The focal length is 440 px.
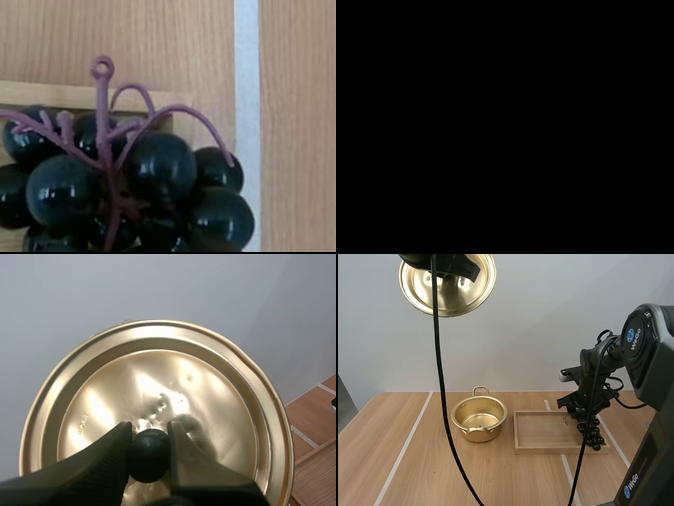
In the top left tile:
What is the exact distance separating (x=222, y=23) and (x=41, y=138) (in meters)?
0.106

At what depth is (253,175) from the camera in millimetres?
198

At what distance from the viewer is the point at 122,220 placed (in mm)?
131

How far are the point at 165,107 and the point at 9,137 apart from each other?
6.1 cm

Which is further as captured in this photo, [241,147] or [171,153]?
[241,147]

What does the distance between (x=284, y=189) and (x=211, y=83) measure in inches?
2.26

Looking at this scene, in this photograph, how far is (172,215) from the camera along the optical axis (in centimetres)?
13.0

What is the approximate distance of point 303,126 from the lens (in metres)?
0.207

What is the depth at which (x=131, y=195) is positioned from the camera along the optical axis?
12.9 centimetres

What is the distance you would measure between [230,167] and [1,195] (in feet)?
0.234

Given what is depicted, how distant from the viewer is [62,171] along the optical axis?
0.389 feet

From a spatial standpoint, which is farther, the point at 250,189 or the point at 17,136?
the point at 250,189

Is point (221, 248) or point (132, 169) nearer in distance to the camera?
point (221, 248)

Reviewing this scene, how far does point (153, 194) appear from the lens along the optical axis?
12.5 cm

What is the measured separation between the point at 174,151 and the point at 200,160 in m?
0.020

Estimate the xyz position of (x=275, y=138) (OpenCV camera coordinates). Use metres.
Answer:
(0.047, 0.006, 0.202)

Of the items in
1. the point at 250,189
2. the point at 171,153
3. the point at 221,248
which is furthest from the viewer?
the point at 250,189

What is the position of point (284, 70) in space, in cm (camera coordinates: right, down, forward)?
(5.2, -2.5, 20.7)

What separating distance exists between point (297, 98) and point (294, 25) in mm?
34

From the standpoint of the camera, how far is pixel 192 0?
0.641 ft

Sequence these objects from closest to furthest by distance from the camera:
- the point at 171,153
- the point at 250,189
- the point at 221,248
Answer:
the point at 221,248, the point at 171,153, the point at 250,189

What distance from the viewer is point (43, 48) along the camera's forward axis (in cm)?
17.4

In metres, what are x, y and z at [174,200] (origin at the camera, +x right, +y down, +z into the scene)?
(0.002, 0.021, 0.127)
